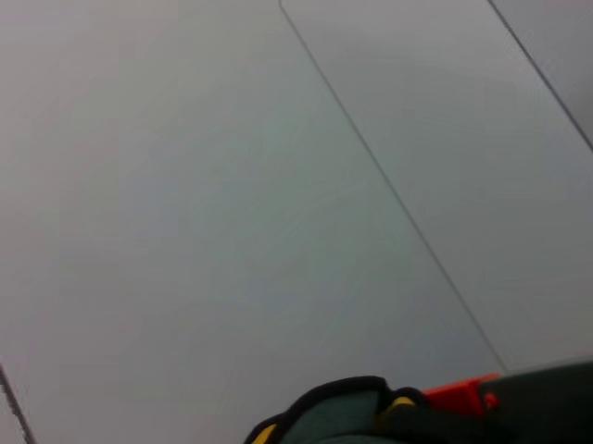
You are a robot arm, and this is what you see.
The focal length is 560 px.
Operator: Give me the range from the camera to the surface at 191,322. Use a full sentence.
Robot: Looking through the camera, the surface at 191,322 is about 15.8 in away.
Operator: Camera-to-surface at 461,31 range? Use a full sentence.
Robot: The distance between the lens and the surface at 461,31 is 17.6 in.
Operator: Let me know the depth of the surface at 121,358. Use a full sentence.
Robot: From the look of it, the surface at 121,358 is 15.6 in from the camera.
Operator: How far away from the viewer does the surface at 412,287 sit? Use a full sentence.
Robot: The surface at 412,287 is at a depth of 16.4 in.
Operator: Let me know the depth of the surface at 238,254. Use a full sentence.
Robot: The distance from the camera to the surface at 238,254 is 16.2 in.
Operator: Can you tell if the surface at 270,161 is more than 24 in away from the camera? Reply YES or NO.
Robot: NO
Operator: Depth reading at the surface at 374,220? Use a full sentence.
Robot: The depth of the surface at 374,220 is 16.6 in.
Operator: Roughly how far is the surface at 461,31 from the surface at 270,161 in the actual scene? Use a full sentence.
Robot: The surface at 270,161 lies at a distance from the surface at 461,31 of about 7.2 in.
